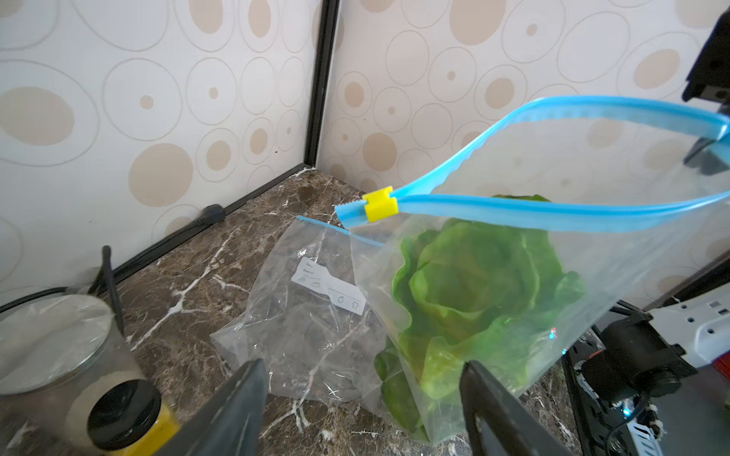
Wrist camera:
Query: Do you think the surface at [167, 279] or the surface at [76, 421] is closer to the camera?
1: the surface at [167, 279]
2: the surface at [76, 421]
Result: 2: the surface at [76, 421]
Query: Out of the surface at [185, 320] and the surface at [534, 28], which one is the farther away?
1: the surface at [185, 320]
2: the surface at [534, 28]
Result: 2: the surface at [534, 28]
Query: Tell me which of the surface at [332, 39] and the surface at [664, 344] sits nearer to the lens.
1: the surface at [664, 344]
2: the surface at [332, 39]
Result: 1: the surface at [664, 344]
Query: Give me the direct distance from the surface at [534, 28] to the surface at [664, 344].
1: 544 millimeters
2: 1136 millimeters
Result: 1: 544 millimeters
